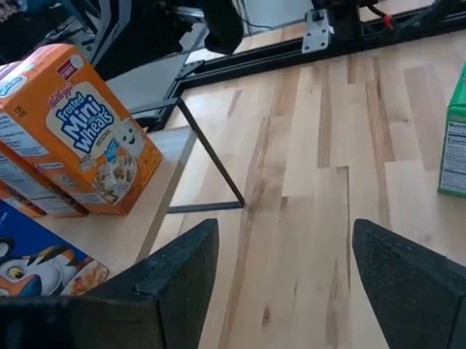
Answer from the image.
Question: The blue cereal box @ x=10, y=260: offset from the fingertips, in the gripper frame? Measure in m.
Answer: 0.149 meters left, then 0.048 meters down, then 0.051 meters forward

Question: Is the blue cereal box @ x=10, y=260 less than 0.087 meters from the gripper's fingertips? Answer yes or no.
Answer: no

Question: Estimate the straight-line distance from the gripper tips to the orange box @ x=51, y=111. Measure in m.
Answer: 0.192 meters

